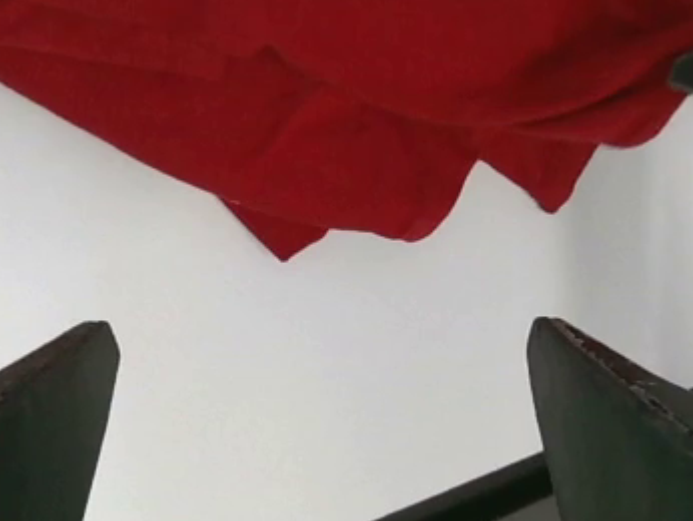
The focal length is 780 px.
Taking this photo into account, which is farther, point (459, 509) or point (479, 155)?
point (459, 509)

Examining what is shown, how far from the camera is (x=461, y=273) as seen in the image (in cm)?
44.3

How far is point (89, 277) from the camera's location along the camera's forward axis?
0.342m

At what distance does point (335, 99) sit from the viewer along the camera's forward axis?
0.356 metres

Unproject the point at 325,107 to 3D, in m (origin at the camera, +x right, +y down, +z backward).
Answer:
(-0.010, -0.070, -0.356)

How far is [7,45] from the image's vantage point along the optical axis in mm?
288

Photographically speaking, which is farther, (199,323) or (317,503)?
(317,503)

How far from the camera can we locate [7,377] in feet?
0.362

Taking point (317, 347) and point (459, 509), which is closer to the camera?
point (317, 347)

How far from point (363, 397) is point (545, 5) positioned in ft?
0.734

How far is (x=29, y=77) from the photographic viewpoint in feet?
0.980

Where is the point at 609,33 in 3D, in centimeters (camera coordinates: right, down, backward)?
(13.1, -11.4, -39.1)

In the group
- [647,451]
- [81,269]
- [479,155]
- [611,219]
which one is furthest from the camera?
[611,219]

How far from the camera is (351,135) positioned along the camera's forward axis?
0.369 meters

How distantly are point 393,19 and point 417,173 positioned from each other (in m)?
0.078

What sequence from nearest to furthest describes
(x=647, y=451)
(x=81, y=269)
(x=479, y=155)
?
(x=647, y=451) < (x=81, y=269) < (x=479, y=155)

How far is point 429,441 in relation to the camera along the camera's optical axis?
464 millimetres

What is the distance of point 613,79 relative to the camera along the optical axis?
0.382m

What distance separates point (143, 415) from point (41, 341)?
6.2 cm

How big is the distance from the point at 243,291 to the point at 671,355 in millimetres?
331

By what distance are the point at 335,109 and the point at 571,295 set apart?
0.704 feet

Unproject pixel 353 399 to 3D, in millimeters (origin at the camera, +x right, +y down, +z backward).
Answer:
(4, 76, -430)

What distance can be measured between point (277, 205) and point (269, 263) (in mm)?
36
